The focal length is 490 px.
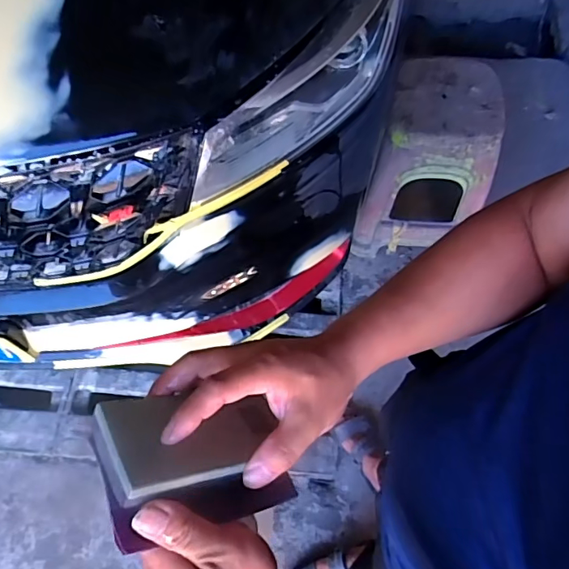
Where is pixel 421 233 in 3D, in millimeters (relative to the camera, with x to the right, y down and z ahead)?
(413, -156, 1475)

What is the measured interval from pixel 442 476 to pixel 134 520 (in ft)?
0.729

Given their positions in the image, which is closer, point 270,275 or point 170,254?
point 170,254

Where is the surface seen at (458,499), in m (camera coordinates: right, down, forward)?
(0.123, 0.152, 0.344)

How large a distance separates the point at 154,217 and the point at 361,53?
1.345 ft

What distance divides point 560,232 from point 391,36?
0.560 m

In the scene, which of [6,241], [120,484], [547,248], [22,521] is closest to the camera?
[120,484]

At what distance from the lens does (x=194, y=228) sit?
0.747 metres

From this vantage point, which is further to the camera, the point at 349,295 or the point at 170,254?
the point at 349,295

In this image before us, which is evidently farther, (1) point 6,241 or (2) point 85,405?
(2) point 85,405

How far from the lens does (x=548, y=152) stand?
192.7cm

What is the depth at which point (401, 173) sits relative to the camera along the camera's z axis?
1.293 meters

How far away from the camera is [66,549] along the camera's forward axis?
120.2 cm

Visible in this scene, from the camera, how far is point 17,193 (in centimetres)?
62.6

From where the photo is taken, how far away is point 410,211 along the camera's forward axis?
5.729ft

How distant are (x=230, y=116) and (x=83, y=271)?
0.355 meters

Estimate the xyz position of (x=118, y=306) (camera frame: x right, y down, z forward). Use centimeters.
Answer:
(-29.1, 3.9, 85.8)

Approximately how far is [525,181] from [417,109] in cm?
95.3

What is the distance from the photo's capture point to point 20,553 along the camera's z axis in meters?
1.207

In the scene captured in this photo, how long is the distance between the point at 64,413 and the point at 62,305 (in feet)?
2.109

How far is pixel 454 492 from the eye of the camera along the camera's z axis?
1.145 ft

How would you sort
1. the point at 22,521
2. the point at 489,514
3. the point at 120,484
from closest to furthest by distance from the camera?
the point at 120,484 → the point at 489,514 → the point at 22,521

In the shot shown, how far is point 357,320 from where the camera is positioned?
0.376m
